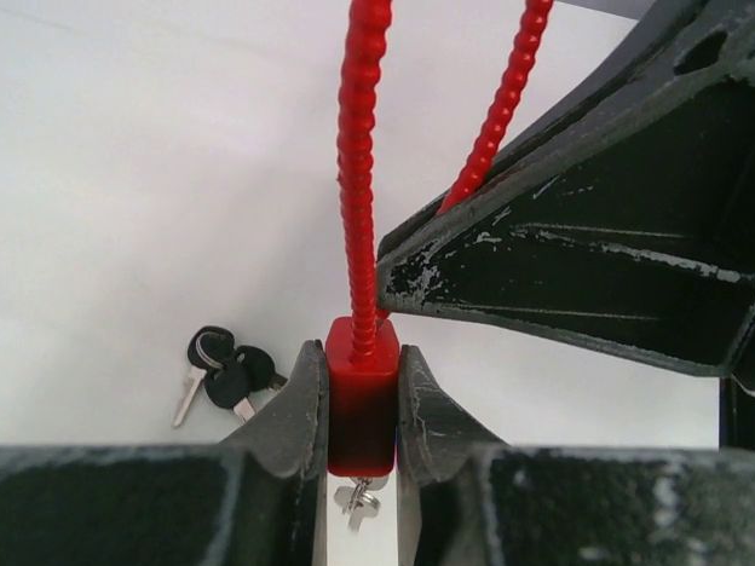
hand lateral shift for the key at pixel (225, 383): Left 73 millimetres
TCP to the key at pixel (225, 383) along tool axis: 48 millimetres
